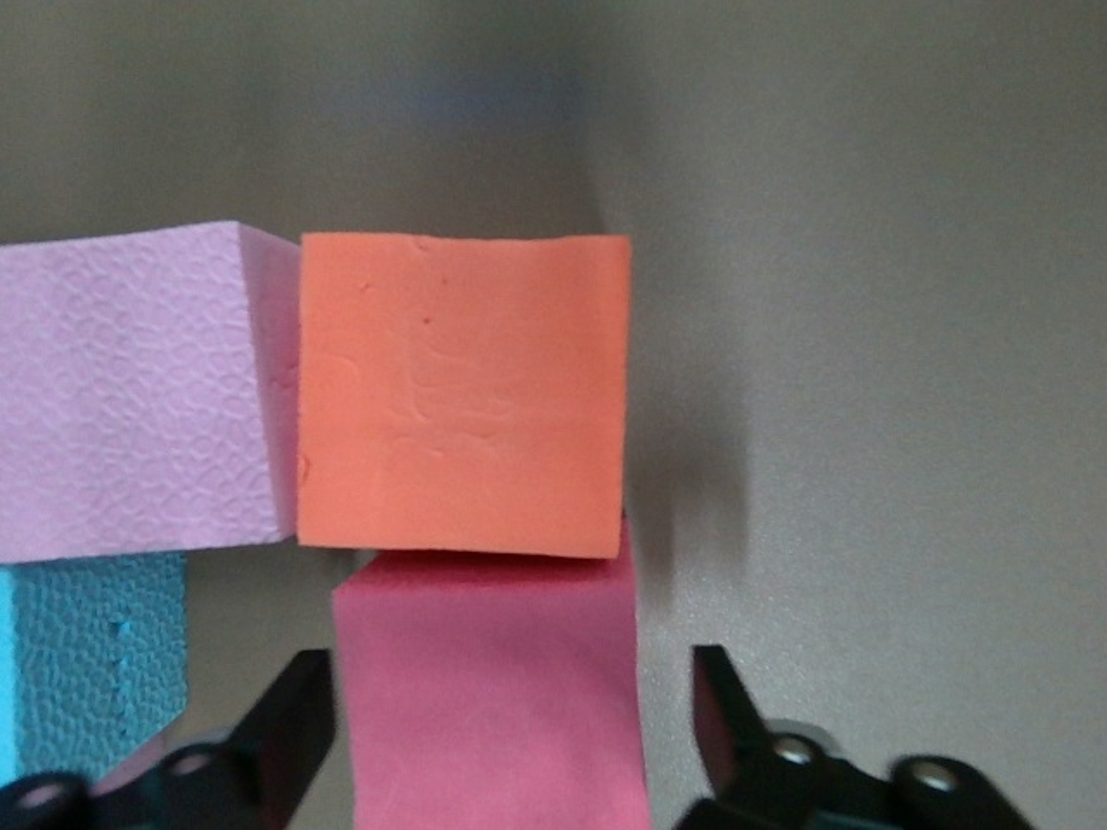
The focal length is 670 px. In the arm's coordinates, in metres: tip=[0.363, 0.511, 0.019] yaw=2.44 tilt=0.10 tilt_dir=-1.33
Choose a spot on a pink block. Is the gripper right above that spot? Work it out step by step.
Pink block: at (130, 398)
Where the gripper would land: (513, 661)
Gap right in the picture ≈ -0.064 m
Gap up in the picture ≈ 0.066 m
Picture right, in the arm's axes = (cos(yaw), sin(yaw)) = (cos(2.44), sin(2.44)) = (-0.764, 0.645)
Picture up, in the arm's axes = (-sin(yaw), cos(yaw)) = (-0.645, -0.764)
Move = gap right × picture right + gap up × picture up = -0.064 × (-0.764, 0.645) + 0.066 × (-0.645, -0.764) = (0.006, -0.092) m
Goal = tip + move = (0.363, 0.511) + (0.006, -0.092) = (0.369, 0.419) m
Length of the move = √(0.006² + (-0.092)²) = 0.092 m
Lined up (within 0.02 m)? 0.092 ≥ 0.02, so no
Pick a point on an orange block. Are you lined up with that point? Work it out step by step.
Orange block: at (459, 389)
Where the gripper would land: (513, 661)
Gap right in the picture ≈ -0.004 m
Gap up in the picture ≈ 0.067 m
Picture right, in the arm's axes = (cos(yaw), sin(yaw)) = (cos(2.44), sin(2.44)) = (-0.764, 0.645)
Picture up, in the arm's axes = (-sin(yaw), cos(yaw)) = (-0.645, -0.764)
Move = gap right × picture right + gap up × picture up = -0.004 × (-0.764, 0.645) + 0.067 × (-0.645, -0.764) = (-0.040, -0.054) m
Goal = tip + move = (0.363, 0.511) + (-0.040, -0.054) = (0.323, 0.457) m
Length of the move = √((-0.040)² + (-0.054)²) = 0.067 m
Lined up (within 0.02 m)? 0.067 ≥ 0.02, so no
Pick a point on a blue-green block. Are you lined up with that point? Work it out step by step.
Blue-green block: at (87, 649)
Where the gripper would land: (513, 661)
Gap right in the picture ≈ -0.098 m
Gap up in the picture ≈ 0.008 m
Picture right, in the arm's axes = (cos(yaw), sin(yaw)) = (cos(2.44), sin(2.44)) = (-0.764, 0.645)
Picture up, in the arm's axes = (-sin(yaw), cos(yaw)) = (-0.645, -0.764)
Move = gap right × picture right + gap up × picture up = -0.098 × (-0.764, 0.645) + 0.008 × (-0.645, -0.764) = (0.070, -0.069) m
Goal = tip + move = (0.363, 0.511) + (0.070, -0.069) = (0.433, 0.442) m
Length of the move = √(0.070² + (-0.069)²) = 0.098 m
Lined up (within 0.02 m)? 0.098 ≥ 0.02, so no
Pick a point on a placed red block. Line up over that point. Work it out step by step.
Placed red block: at (485, 692)
Where the gripper would land: (513, 661)
Gap right in the picture ≈ 0.000 m
Gap up in the picture ≈ 0.012 m, ignoring height (the point only appears below the landing spot because of the viewpoint)
Picture right, in the arm's axes = (cos(yaw), sin(yaw)) = (cos(2.44), sin(2.44)) = (-0.764, 0.645)
Picture up, in the arm's axes = (-sin(yaw), cos(yaw)) = (-0.645, -0.764)
Move = gap right × picture right + gap up × picture up = 0.000 × (-0.764, 0.645) + 0.012 × (-0.645, -0.764) = (-0.008, -0.009) m
Goal = tip + move = (0.363, 0.511) + (-0.008, -0.009) = (0.355, 0.502) m
Length of the move = √((-0.008)² + (-0.009)²) = 0.012 m
Lined up before moving (within 0.02 m)? 0.012 < 0.02, so yes
